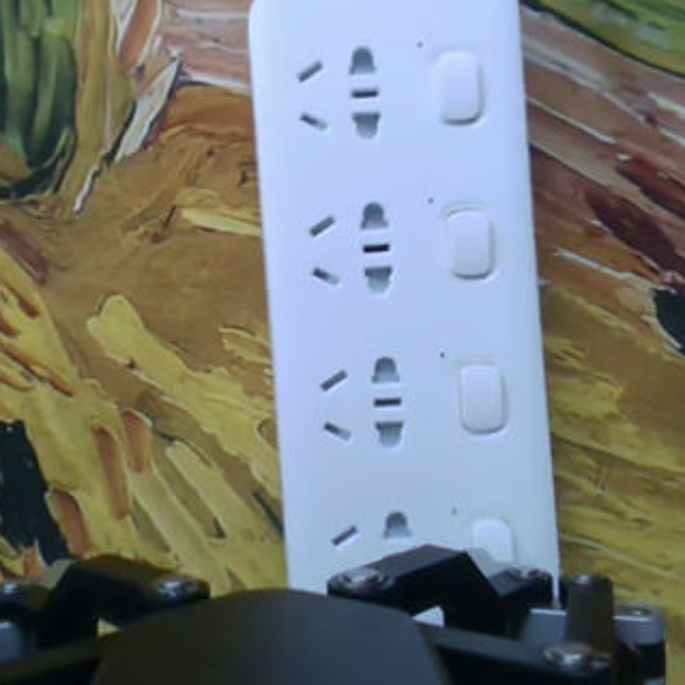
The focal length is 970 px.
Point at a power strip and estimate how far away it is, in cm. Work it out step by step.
Position in the image: (387, 52)
Edge pixels: (269, 285), (532, 266)
Apparent size = √((532 − 269)² + (285 − 266)²) = 264 px
Physical size ≈ 7.1 cm
Depth = focal length × physical size ÷ apparent size = 970 × 7.1 ÷ 264 = 26.1 cm
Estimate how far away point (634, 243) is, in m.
0.290
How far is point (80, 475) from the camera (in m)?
0.285
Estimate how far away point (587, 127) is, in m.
0.289
